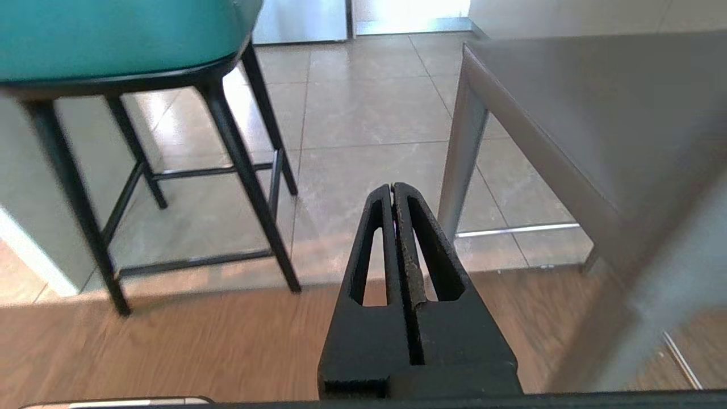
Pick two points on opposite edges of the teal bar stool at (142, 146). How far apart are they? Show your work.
Actual span ≈ 48.7 cm
Opposite edges: (48, 160), (278, 128)
Span in the image = √((278 − 48)² + (160 − 128)²) = 232 px
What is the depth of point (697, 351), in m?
0.768
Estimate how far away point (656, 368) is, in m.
0.746
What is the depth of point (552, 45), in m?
0.501
